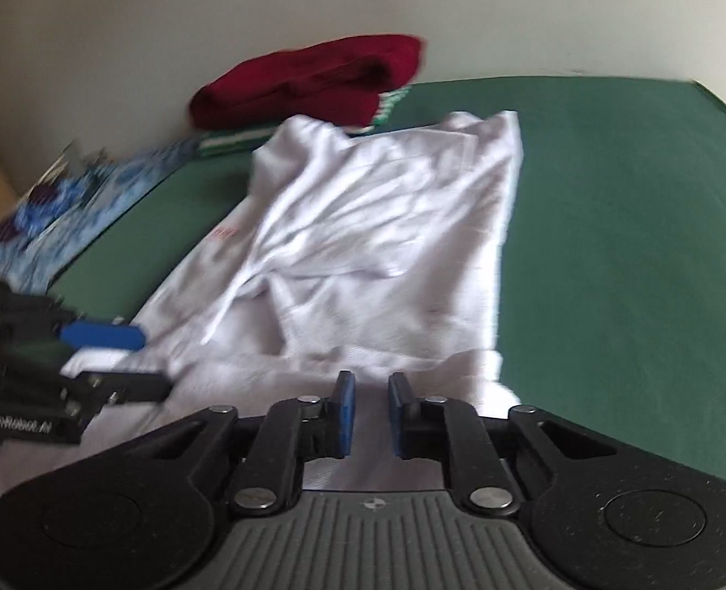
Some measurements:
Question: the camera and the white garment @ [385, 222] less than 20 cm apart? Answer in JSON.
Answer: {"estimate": false}

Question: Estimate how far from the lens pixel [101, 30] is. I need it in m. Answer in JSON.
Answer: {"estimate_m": 0.609}

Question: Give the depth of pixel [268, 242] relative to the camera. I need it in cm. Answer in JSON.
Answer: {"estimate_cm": 25.9}

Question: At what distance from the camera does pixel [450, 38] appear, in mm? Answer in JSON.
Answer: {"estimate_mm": 467}

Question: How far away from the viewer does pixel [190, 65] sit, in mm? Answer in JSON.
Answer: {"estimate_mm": 632}

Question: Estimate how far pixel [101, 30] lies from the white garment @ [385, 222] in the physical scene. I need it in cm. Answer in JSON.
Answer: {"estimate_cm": 89.8}

